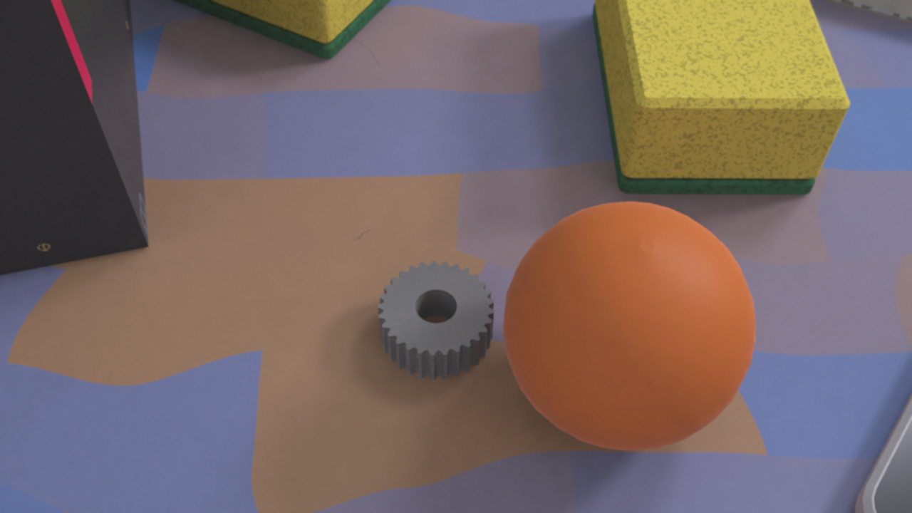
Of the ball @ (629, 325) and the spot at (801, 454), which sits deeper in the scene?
The spot at (801, 454).
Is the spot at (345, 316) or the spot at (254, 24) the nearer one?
The spot at (345, 316).
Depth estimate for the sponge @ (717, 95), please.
24.9 centimeters.
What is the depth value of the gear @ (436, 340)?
22.9 centimeters.
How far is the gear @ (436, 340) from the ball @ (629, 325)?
6.0 centimeters.
